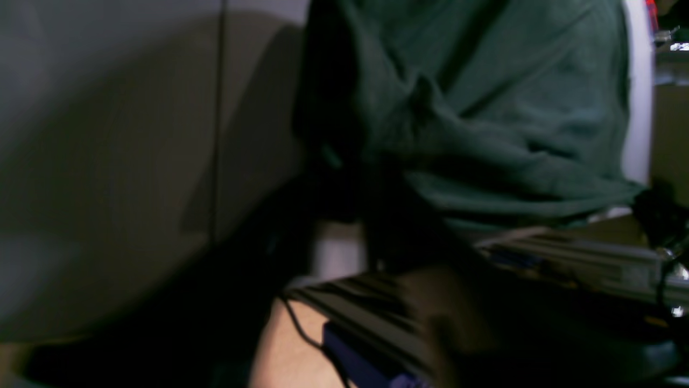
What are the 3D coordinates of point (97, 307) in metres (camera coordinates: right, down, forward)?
(-0.068, 0.030, 0.078)

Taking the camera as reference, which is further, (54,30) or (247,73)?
(247,73)

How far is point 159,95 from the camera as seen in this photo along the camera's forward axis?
83 mm

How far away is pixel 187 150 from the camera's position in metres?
0.089

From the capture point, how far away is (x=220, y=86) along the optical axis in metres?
0.093

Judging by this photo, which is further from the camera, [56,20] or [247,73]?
[247,73]

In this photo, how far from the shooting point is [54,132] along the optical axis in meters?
0.070

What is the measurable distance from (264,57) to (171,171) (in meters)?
0.049

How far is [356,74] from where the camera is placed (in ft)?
0.365

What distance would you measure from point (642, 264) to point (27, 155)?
1.042m

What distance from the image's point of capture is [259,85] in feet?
0.331

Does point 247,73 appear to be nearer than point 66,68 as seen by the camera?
No

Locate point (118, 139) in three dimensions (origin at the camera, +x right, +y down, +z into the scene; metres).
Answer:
(-0.062, -0.015, 0.078)

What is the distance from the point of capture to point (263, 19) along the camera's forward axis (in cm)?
10.0

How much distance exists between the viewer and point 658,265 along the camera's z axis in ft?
2.270

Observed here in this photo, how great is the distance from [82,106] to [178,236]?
41 mm
